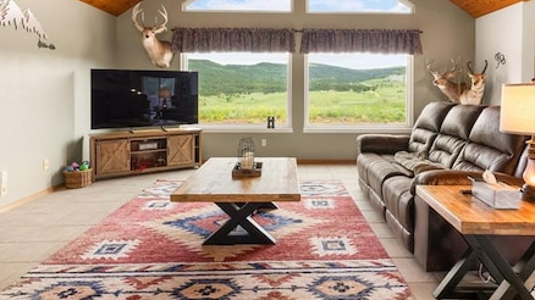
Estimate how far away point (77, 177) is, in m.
4.836
